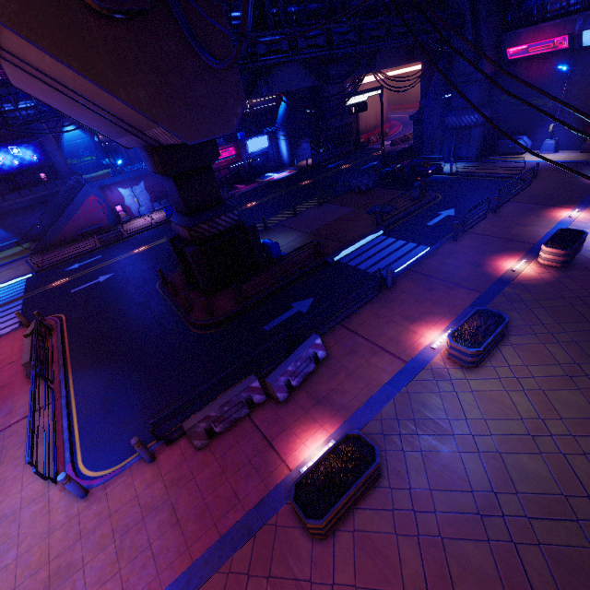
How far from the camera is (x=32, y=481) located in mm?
8938

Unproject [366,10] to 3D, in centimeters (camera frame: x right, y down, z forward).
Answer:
(472, -1880, 1950)

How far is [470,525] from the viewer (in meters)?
6.15

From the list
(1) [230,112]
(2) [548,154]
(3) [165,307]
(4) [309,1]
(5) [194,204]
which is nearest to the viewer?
(1) [230,112]

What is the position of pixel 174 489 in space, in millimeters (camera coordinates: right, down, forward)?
(-3237, 5221, 7938)

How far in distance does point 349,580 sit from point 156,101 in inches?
499

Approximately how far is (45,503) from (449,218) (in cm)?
2238

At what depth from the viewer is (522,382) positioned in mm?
8516

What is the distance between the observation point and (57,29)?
6.97 m

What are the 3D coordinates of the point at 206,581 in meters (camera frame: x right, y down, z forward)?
(-1.85, 6.03, 6.21)

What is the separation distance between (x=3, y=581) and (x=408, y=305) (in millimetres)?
14222

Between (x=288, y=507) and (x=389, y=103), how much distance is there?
304ft

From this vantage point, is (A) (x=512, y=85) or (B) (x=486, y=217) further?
(A) (x=512, y=85)

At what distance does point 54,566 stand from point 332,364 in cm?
876

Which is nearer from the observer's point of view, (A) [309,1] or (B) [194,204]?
(B) [194,204]

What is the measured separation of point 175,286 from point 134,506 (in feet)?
39.9

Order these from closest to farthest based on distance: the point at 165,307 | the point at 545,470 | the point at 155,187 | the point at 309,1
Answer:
the point at 545,470 < the point at 165,307 < the point at 309,1 < the point at 155,187

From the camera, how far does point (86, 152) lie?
4438 cm

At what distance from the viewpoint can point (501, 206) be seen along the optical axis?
18.1 meters

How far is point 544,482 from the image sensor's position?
21.3 ft

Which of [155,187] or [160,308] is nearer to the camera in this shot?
[160,308]

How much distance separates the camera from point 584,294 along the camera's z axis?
10844mm

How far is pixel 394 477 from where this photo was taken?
7152 mm
